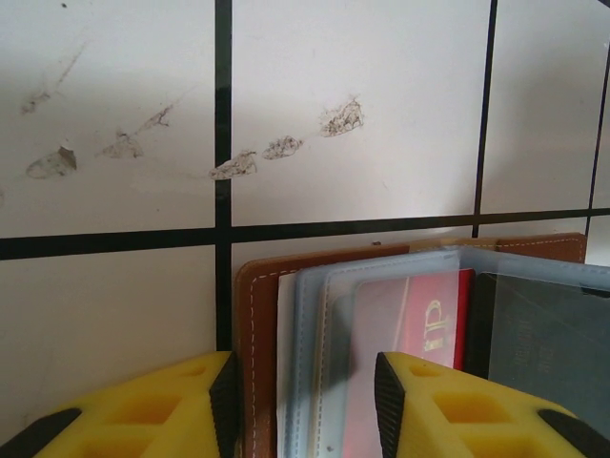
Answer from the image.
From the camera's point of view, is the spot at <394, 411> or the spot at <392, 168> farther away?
the spot at <392, 168>
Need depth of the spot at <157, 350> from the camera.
about 8.4 cm
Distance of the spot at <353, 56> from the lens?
about 10.2 cm
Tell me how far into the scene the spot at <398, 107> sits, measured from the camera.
about 11.3 cm
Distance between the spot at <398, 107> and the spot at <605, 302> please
about 7.7 cm
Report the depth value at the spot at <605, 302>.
about 9.8 cm
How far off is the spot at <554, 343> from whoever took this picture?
about 10.8 cm
